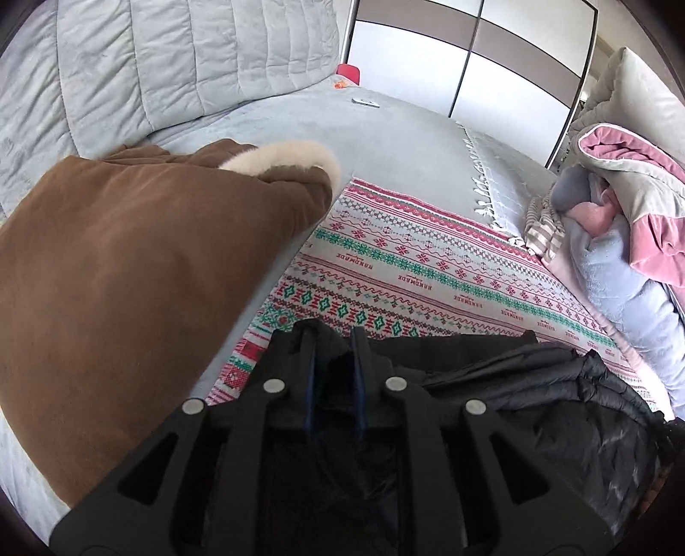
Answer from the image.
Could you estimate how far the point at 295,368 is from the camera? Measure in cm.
8.5 cm.
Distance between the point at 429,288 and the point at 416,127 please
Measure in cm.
67.0 cm.
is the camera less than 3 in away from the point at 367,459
Nope.
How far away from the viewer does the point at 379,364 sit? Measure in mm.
87 mm.
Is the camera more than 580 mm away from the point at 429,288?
Nope.
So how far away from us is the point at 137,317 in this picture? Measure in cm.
11.6 cm.
